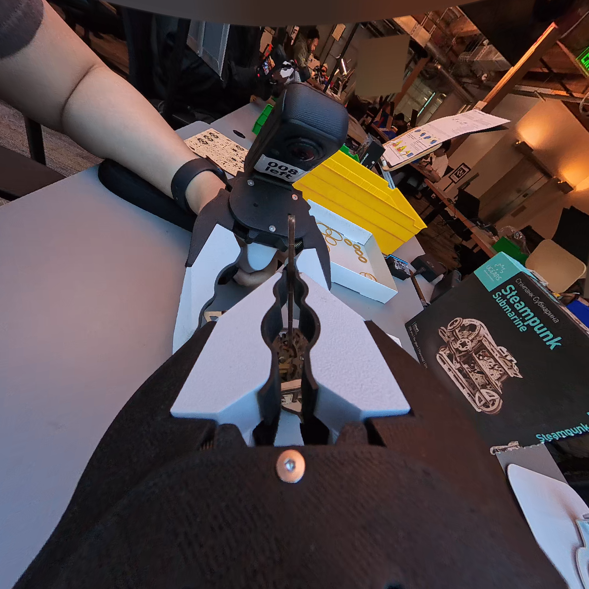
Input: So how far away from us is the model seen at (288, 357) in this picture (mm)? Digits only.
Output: 186
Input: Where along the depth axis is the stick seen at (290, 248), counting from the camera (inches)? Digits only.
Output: 5.7
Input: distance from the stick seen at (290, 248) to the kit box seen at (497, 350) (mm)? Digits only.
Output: 291
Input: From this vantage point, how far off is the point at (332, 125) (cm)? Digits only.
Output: 14.3
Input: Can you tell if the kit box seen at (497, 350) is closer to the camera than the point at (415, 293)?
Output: Yes
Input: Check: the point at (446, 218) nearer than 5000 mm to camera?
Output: Yes
